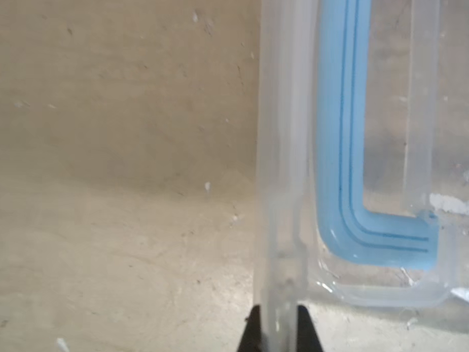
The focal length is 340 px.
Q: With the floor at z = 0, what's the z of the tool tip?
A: About 7.8 cm.
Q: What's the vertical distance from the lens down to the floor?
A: About 17.0 cm.
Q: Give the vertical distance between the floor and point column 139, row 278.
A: About 0.0 cm.
